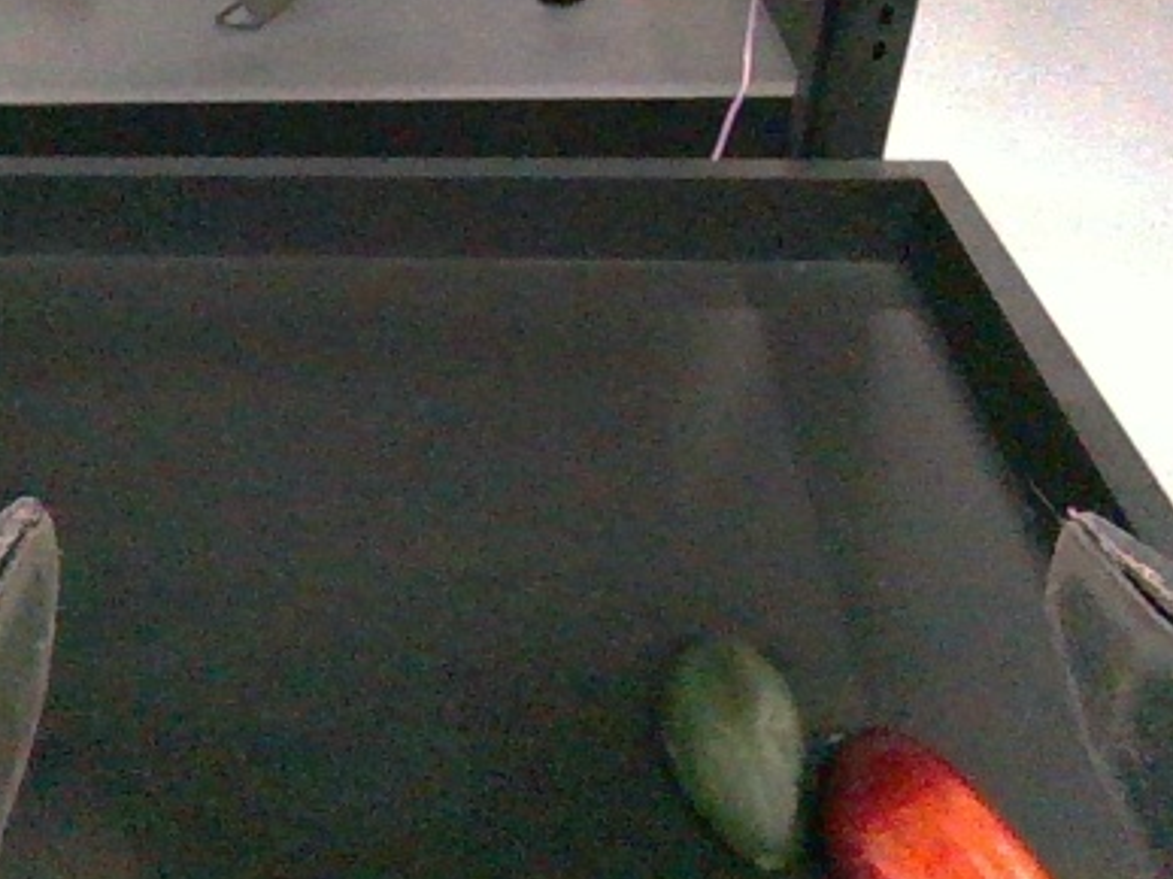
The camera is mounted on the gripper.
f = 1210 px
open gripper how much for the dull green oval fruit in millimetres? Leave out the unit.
55

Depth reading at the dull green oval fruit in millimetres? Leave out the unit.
481

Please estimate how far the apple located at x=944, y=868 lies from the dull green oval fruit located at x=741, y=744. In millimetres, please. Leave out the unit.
84

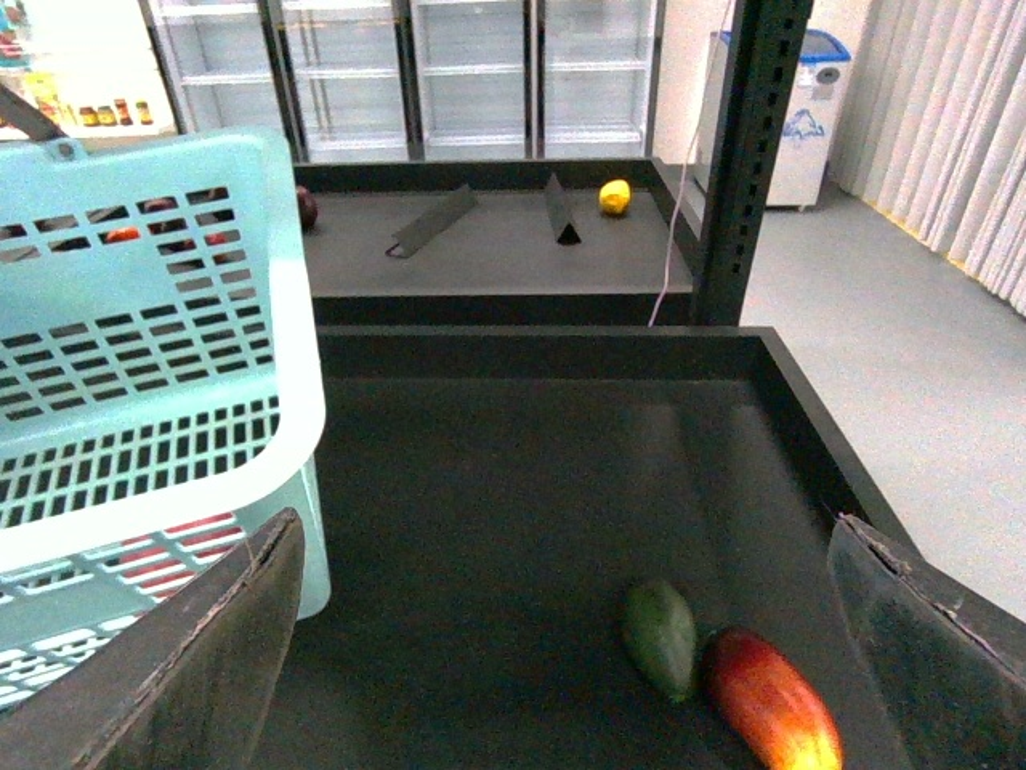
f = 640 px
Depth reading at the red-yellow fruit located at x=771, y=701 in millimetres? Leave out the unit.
430

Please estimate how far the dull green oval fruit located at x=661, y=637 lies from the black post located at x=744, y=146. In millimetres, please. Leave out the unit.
541

